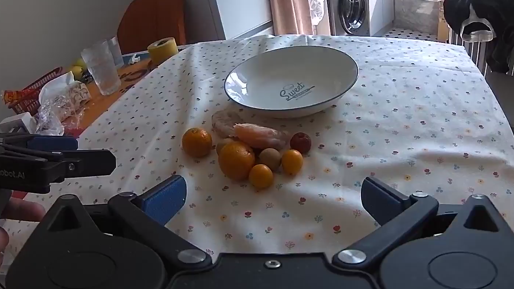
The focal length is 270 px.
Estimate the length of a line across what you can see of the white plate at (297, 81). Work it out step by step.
True size ≈ 19.7 cm
Opposite edges: (226, 94), (357, 70)
Size in the image = sqrt((357 - 226)^2 + (94 - 70)^2) = 133 px
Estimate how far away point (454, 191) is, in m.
0.227
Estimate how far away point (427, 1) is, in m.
2.277
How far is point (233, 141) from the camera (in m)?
0.302
